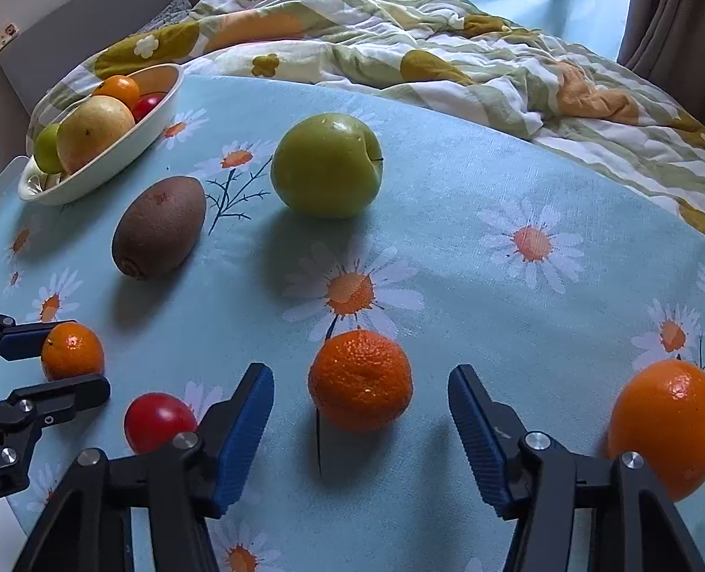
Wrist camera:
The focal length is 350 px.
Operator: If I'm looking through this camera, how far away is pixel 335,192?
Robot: 15.2 centimetres
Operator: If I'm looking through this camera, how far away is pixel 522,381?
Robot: 13.0 centimetres
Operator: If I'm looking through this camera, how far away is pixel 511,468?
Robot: 6.6 centimetres
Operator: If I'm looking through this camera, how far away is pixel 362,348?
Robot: 11.4 centimetres
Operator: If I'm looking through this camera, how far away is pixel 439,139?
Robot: 21.2 centimetres
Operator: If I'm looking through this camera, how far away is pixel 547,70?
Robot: 51.0 centimetres
